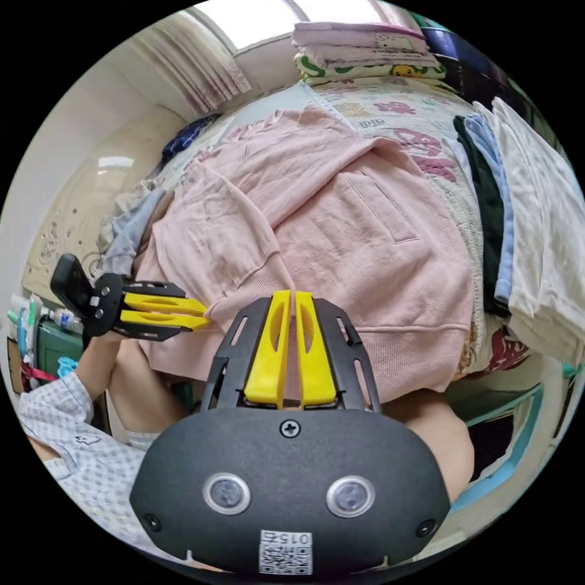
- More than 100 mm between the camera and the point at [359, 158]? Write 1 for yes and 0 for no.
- 1
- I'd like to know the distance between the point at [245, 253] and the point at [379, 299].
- Approx. 205 mm.
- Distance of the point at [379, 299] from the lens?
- Approx. 189 mm.
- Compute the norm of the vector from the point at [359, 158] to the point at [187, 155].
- Approx. 1277 mm.
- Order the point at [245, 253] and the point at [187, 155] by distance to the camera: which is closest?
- The point at [245, 253].
